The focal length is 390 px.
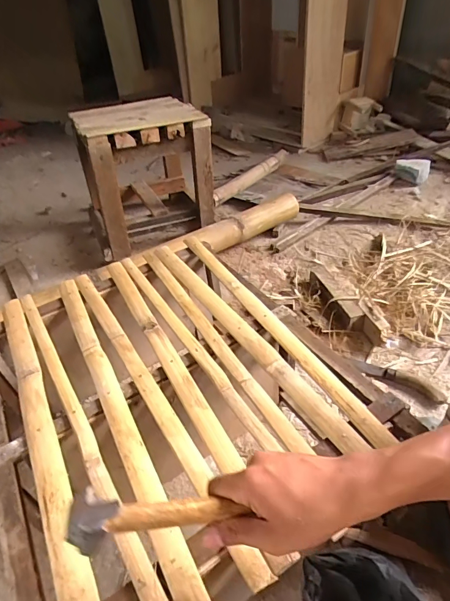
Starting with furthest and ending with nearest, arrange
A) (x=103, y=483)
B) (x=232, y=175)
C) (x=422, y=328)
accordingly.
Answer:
(x=232, y=175), (x=422, y=328), (x=103, y=483)

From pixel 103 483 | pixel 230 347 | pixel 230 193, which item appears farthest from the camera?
pixel 230 193

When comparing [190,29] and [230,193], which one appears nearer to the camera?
[230,193]

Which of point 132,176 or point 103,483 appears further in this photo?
point 132,176

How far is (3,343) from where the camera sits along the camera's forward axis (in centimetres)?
75.7

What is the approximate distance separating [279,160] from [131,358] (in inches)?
52.75

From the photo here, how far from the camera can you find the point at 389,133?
6.197 feet

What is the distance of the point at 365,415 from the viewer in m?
0.540

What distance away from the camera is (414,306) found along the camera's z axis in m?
1.043

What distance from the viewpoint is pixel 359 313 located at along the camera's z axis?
101.0 cm

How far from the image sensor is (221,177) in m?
1.701

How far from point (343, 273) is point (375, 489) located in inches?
36.84

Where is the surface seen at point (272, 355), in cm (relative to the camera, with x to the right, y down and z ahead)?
(7.8, 9.1, 63.6)

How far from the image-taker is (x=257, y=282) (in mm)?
1193

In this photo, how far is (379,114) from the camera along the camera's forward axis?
2045 mm

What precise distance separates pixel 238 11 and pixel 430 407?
218.2 centimetres

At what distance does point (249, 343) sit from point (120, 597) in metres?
0.385

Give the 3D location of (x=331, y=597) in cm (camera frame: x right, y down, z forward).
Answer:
(15.5, 43.1, 56.2)

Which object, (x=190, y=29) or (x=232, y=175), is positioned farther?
(x=190, y=29)

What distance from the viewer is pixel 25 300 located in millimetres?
801

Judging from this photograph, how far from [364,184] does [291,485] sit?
59.50 inches

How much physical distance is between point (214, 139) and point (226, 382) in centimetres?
173.0

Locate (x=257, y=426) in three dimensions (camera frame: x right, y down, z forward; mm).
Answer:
(46, 177, 543)
